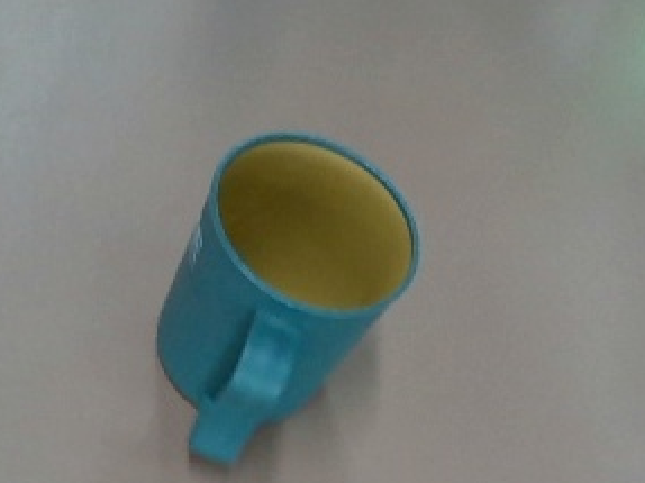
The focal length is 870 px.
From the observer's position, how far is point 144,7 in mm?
497

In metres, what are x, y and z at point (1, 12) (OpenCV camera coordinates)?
(-0.162, -0.114, 0.452)

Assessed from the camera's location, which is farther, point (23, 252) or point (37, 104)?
point (37, 104)

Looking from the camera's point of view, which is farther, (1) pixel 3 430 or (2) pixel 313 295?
(2) pixel 313 295

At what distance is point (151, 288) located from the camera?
38.7 cm

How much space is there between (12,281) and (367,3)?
1.052 feet

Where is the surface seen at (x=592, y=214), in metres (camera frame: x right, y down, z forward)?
(0.167, -0.015, 0.545)

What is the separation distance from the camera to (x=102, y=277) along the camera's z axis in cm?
38.0

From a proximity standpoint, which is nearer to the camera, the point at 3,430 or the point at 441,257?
the point at 3,430

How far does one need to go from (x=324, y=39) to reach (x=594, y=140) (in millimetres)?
196

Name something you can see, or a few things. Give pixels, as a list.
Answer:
- cup (288, 281)

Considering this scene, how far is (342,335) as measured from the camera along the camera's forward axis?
1.012 ft

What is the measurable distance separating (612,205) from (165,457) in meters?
0.346

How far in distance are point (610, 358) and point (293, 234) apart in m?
0.212

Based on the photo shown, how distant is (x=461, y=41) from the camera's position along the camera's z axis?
1.974ft

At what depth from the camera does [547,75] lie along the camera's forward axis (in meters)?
0.620

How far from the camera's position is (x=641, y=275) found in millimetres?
529

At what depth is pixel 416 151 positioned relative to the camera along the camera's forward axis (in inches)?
20.22
